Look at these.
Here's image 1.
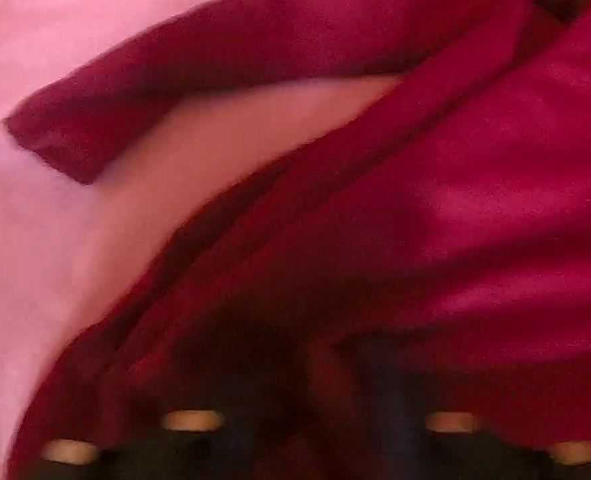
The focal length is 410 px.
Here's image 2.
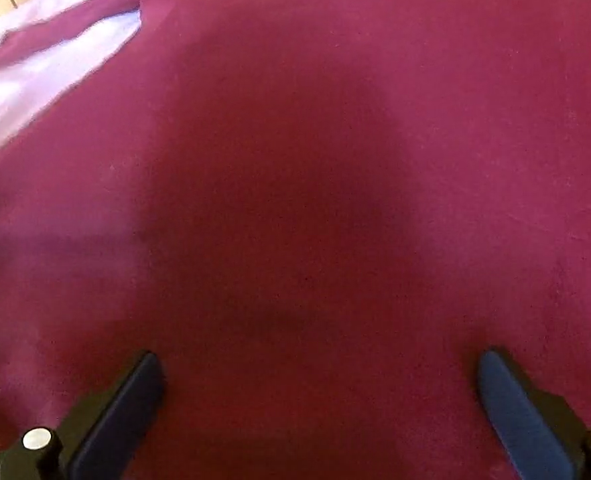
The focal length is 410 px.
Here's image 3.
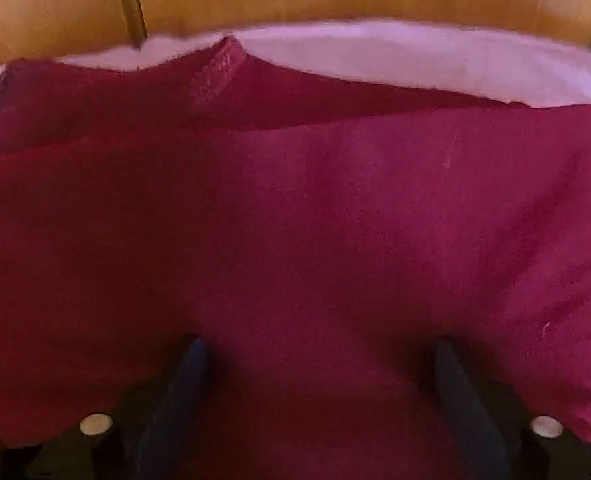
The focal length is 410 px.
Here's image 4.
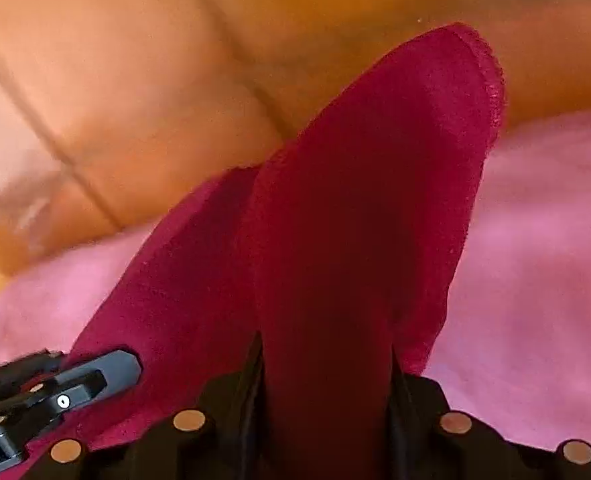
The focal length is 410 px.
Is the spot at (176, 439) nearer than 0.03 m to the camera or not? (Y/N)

N

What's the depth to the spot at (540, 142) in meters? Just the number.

0.265

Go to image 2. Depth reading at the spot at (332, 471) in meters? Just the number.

0.097

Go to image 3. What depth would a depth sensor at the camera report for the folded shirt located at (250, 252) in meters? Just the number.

0.121

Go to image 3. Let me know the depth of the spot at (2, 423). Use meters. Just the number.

0.094

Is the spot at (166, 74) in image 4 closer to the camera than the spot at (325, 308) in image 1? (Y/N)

N

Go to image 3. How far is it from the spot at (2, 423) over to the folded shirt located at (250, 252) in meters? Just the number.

0.099

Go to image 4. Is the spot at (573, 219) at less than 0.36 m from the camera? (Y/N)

Y

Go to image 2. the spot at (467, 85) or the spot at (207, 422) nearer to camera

spot at (207, 422)

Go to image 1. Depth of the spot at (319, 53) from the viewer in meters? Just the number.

0.213

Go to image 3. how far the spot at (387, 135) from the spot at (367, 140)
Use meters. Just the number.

0.007

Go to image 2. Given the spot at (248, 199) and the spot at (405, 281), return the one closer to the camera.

spot at (405, 281)

